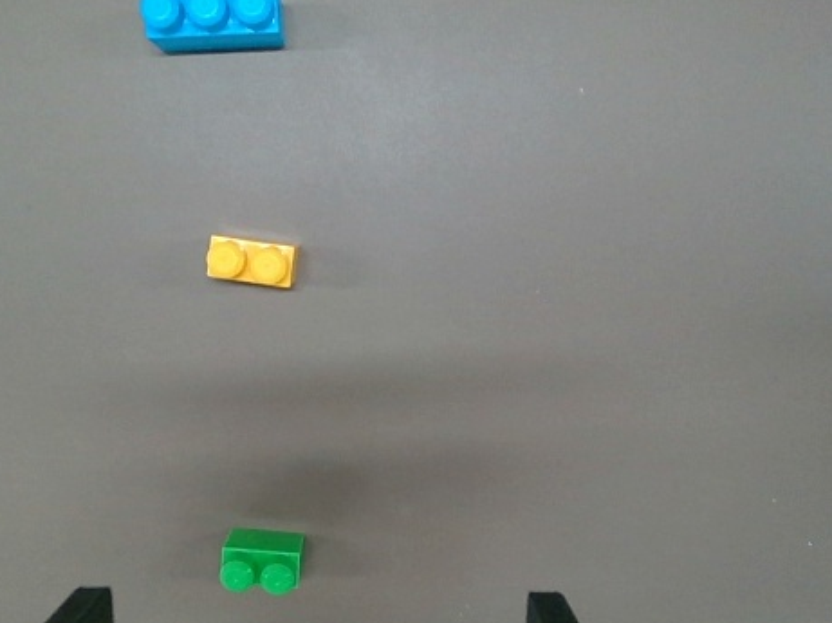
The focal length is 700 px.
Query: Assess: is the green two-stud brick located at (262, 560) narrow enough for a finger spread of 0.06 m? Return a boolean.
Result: true
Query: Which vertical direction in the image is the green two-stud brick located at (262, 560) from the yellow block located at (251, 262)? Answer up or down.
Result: down
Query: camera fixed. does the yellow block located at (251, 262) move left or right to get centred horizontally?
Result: right
